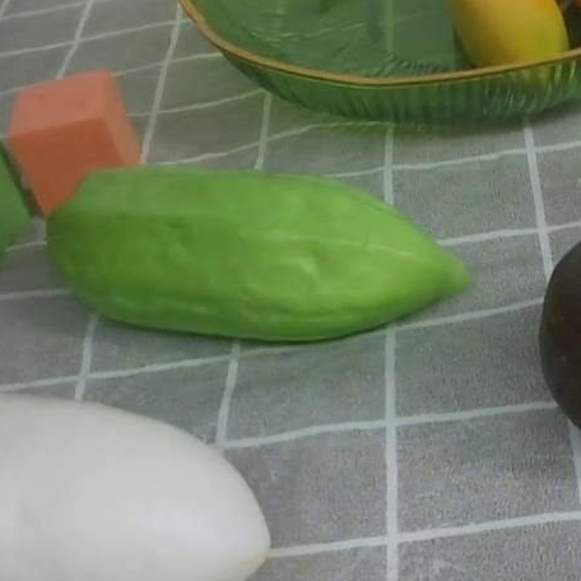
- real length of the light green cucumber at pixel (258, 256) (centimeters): 12.7
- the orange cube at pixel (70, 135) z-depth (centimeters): 40.5
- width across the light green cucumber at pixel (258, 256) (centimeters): 4.7
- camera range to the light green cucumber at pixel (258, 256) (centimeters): 31.5
